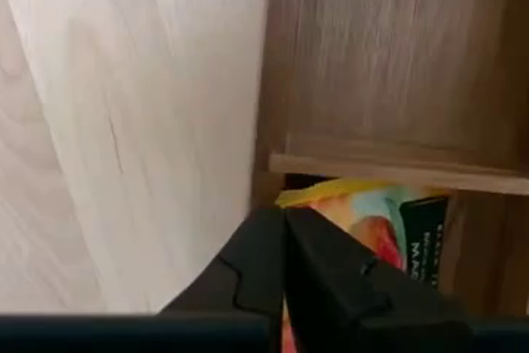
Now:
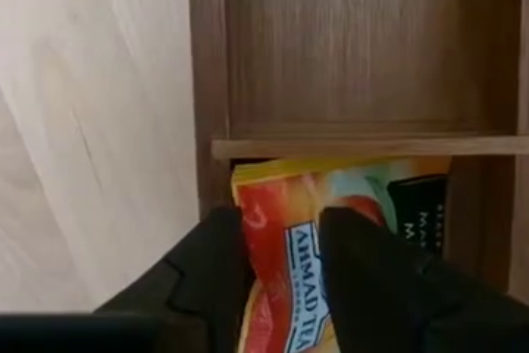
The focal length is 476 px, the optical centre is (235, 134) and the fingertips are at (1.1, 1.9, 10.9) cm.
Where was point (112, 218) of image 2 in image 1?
[130, 207]
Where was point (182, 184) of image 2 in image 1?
[206, 181]
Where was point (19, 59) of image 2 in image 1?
[53, 36]
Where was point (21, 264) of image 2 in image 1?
[30, 243]
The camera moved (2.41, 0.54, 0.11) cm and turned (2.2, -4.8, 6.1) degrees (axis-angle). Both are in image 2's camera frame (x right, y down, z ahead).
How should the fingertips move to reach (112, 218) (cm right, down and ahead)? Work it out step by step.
Same point in image 1: (130, 207)
Lens distortion: small
Corrected for the turn = (130, 207) rotated by (-2.2, 4.8, -6.1) degrees = (180, 233)
Shift in x = 180 − 112 = 68 px
Pixels from centre = 180 − 235 = -55 px
Depth = (focal length × move right − pixels from centre × move ahead) / shift = (476 × 2.41 − (-55) × 0.11) / 68 = (1147.16 − (-6.05)) / 68 = 1153.21 / 68 = 17.0 cm
Right of the camera = (x − centre x) × depth / focal length = (112 − 235) × 17.0 / 476 = -4.4 cm
Down from the camera = (y − centre y) × depth / focal length = (218 − 134) × 17.0 / 476 = 3.0 cm
Offset = (right, down, depth) − fingertips = (-4.4, 3.0, 17.0) − (1.1, 1.9, 10.9) = (-5.5, 1.1, 6.1) cm
Would the fingertips close on that exact spot? no
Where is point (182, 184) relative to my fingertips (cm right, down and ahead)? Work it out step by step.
Same point in image 1: (206, 181)
Lens distortion: small
Corrected for the turn = (206, 181) rotated by (-2.2, 4.8, -6.1) degrees = (252, 200)
Shift in x = 252 − 182 = 70 px
Pixels from centre = 252 − 235 = 17 px
Depth = (focal length × move right − pixels from centre × move ahead) / shift = (476 × 2.41 − 17 × 0.11) / 70 = (1147.16 − 1.87) / 70 = 1145.29 / 70 = 16.4 cm
Right of the camera = (x − centre x) × depth / focal length = (182 − 235) × 16.4 / 476 = -1.8 cm
Down from the camera = (y − centre y) × depth / focal length = (184 − 134) × 16.4 / 476 = 1.7 cm
Offset = (right, down, depth) − fingertips = (-1.8, 1.7, 16.4) − (1.1, 1.9, 10.9) = (-2.9, -0.2, 5.5) cm
Would the fingertips close on that exact spot? no
